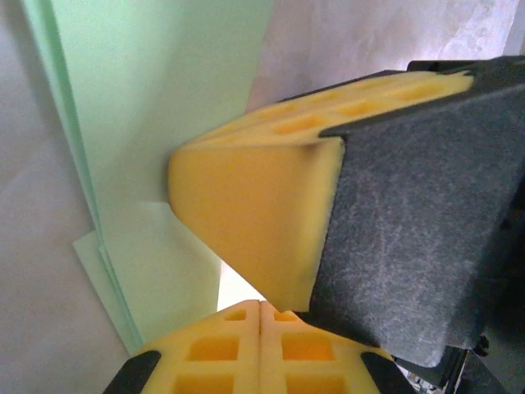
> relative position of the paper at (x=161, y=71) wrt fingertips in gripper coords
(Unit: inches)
left: 0.8; up: 2.6; forward: 0.1
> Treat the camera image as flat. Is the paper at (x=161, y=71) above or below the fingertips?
above
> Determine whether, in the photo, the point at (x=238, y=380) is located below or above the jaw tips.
below
